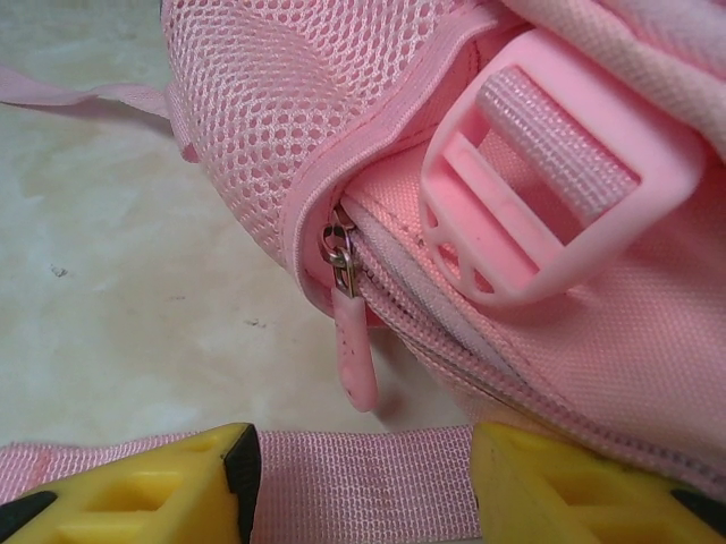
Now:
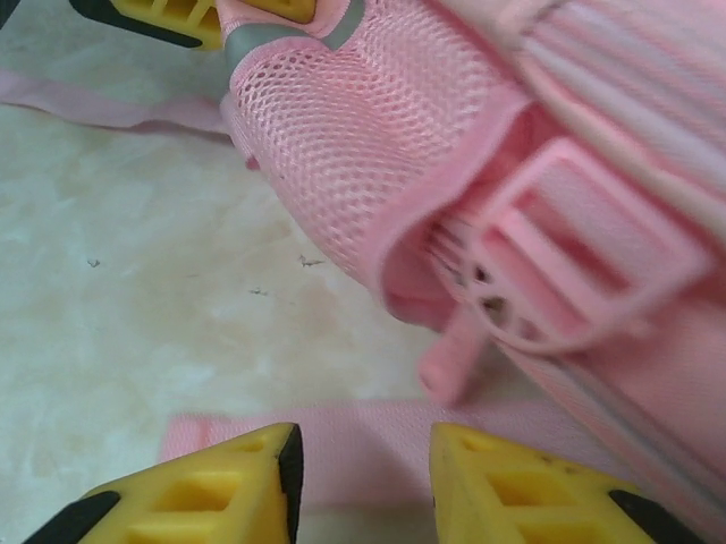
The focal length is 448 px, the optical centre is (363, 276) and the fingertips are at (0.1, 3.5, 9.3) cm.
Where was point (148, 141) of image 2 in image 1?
[135, 144]
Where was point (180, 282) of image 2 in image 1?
[163, 304]
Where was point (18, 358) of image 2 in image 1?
out of view
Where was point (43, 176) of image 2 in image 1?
[8, 167]
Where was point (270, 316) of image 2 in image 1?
[268, 353]
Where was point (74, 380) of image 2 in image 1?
[21, 411]
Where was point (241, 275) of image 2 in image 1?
[235, 303]
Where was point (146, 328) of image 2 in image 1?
[118, 354]
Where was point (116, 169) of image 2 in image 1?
[95, 170]
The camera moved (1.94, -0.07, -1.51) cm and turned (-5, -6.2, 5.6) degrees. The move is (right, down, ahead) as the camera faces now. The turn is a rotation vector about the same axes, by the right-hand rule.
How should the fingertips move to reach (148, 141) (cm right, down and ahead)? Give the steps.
Match in image 1: (135, 144)
Lens distortion: small
Without the rotation = (135, 144) rotated by (5, 6.2, -5.6) degrees = (175, 128)
Shift in x = 175 - 148 = 27 px
Pixels from centre = 175 - 363 = -188 px
Depth = (focal length · move right - pixels from centre · move ahead) / shift = (448 · 1.94 - (-188) · (-1.51)) / 27 = (869.12 - 283.88) / 27 = 585.24 / 27 = 21.7 cm
Right of the camera ≈ -10.5 cm
Down from the camera ≈ -6.7 cm
Offset = (right, down, depth) - fingertips = (-10.5, -6.7, 21.7) - (0.1, 3.5, 9.3) = (-10.6, -10.2, 12.4) cm
If I closed now, would that point be between the fingertips? no
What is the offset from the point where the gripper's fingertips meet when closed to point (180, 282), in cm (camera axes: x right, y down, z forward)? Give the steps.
Match in image 1: (163, 304)
Lens distortion: small
Without the rotation = (163, 304) rotated by (5, 6.2, -5.6) degrees = (221, 281)
Shift in x = 221 - 180 = 41 px
Pixels from centre = 221 - 363 = -142 px
Depth = (focal length · move right - pixels from centre · move ahead) / shift = (448 · 1.94 - (-142) · (-1.51)) / 41 = (869.12 - 214.42) / 41 = 654.7 / 41 = 16.0 cm
Right of the camera = (x - centre x) · depth / focal length = (180 - 363) · 16.0 / 448 = -6.5 cm
Down from the camera = (y - centre y) · depth / focal length = (282 - 276) · 16.0 / 448 = 0.2 cm
Offset = (right, down, depth) - fingertips = (-6.5, 0.2, 16.0) - (0.1, 3.5, 9.3) = (-6.6, -3.3, 6.7) cm
If I closed now, would that point be between the fingertips? no
